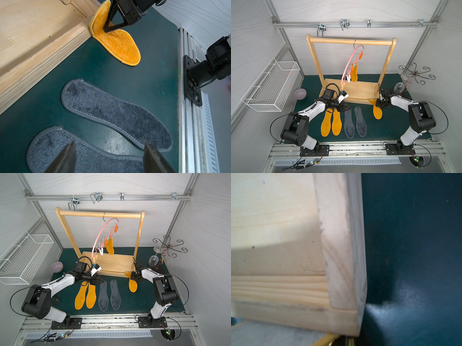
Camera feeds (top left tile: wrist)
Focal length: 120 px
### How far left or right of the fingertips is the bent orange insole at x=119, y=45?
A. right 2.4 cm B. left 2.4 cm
A. right 2.4 cm

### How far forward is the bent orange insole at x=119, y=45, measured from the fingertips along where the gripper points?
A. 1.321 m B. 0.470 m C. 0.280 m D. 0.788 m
C. 0.280 m

